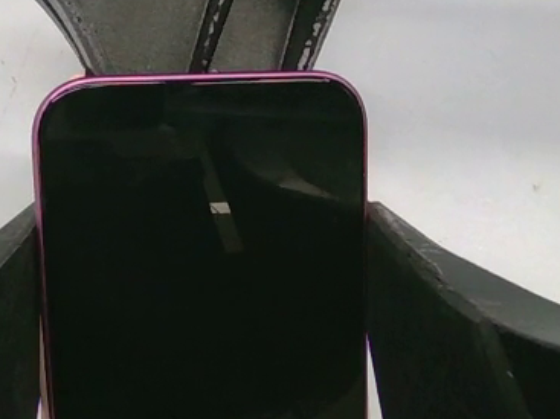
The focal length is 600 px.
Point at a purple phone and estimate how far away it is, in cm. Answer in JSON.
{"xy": [202, 197], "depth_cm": 12.2}
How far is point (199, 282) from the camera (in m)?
0.122
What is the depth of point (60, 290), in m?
0.119
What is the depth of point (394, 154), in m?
0.286
